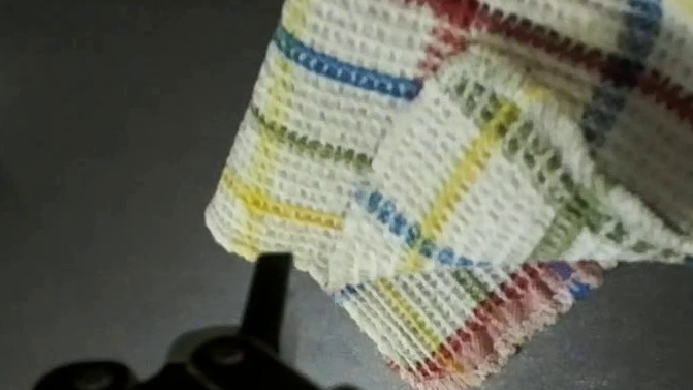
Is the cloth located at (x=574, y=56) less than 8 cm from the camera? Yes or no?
no

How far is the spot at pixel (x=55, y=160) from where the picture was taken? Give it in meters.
0.362

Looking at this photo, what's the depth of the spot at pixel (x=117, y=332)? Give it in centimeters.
39.1

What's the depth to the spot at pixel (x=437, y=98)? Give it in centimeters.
20.0

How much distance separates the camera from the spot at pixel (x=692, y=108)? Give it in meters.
0.174

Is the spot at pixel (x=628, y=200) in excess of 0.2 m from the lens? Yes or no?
no

